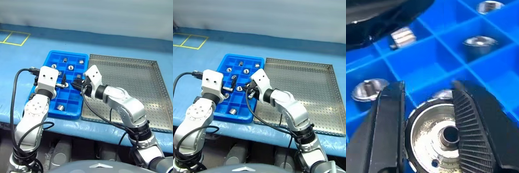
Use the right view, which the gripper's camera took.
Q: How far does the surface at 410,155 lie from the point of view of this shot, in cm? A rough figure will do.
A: 9 cm
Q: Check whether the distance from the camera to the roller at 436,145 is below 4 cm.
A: no
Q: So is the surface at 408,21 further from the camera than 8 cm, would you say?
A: yes
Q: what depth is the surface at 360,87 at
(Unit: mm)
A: 213 mm
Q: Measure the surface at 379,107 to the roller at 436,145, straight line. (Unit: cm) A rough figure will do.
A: 3 cm
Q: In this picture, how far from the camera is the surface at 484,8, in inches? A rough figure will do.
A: 11 in
